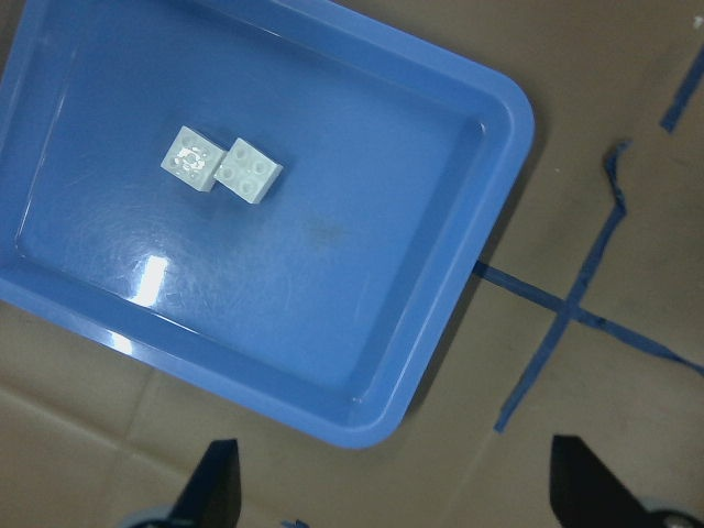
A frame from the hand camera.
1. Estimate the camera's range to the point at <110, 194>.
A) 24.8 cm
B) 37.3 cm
B
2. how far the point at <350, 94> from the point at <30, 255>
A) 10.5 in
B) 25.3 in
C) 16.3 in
A
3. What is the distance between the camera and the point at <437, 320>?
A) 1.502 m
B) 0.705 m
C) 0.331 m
C
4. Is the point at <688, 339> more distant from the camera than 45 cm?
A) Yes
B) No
B
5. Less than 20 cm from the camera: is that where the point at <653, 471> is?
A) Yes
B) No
B
